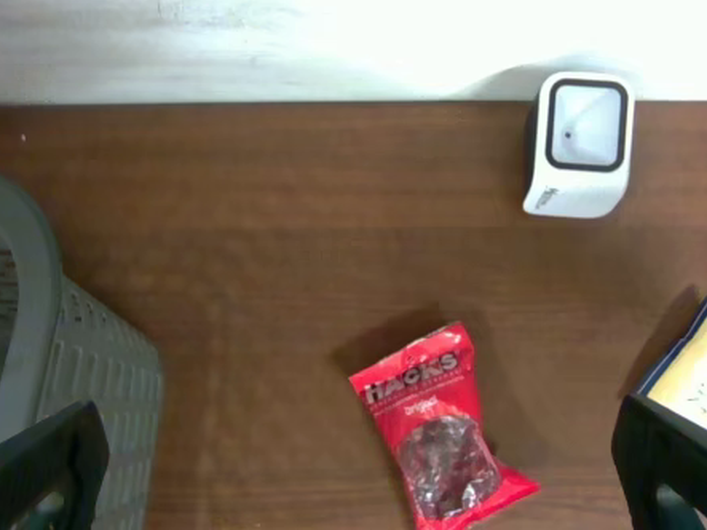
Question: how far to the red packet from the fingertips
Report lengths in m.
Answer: 0.382

